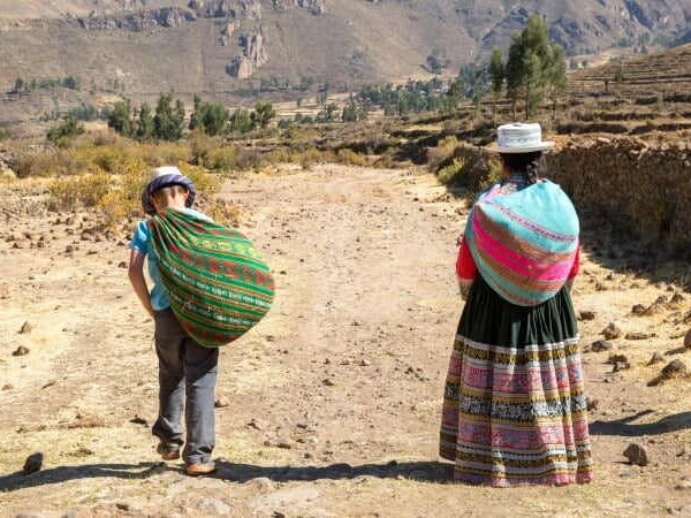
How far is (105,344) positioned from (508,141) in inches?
193

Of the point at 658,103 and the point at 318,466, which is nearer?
the point at 318,466

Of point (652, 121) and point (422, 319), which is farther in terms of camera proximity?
point (652, 121)

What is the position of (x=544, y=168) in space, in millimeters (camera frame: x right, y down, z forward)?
(1000, -455, 4178)

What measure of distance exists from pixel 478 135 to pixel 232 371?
1807 inches

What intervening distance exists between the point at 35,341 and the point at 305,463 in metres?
4.07

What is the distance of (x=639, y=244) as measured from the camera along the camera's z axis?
11.4 m

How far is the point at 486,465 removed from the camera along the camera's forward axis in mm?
4039

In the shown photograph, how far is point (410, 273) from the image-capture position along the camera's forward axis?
36.5 feet

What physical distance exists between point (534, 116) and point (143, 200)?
54.0 metres

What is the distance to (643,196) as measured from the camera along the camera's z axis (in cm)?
1203

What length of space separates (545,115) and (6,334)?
53873 millimetres

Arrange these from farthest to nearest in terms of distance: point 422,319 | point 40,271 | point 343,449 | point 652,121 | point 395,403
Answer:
point 652,121 > point 40,271 > point 422,319 > point 395,403 > point 343,449

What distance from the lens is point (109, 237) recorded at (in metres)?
13.3

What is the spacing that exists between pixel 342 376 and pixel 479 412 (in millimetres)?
2658

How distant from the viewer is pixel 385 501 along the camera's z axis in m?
3.92

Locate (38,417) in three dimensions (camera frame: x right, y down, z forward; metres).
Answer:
(-2.08, 1.07, 5.68)

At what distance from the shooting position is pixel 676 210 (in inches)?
422

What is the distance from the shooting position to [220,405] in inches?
230

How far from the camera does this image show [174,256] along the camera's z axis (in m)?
3.90

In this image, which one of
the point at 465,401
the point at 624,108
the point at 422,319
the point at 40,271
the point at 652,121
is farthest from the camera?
the point at 624,108

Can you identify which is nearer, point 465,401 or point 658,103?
point 465,401

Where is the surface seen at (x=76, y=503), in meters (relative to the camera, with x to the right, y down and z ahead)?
(-1.21, 1.11, 3.79)
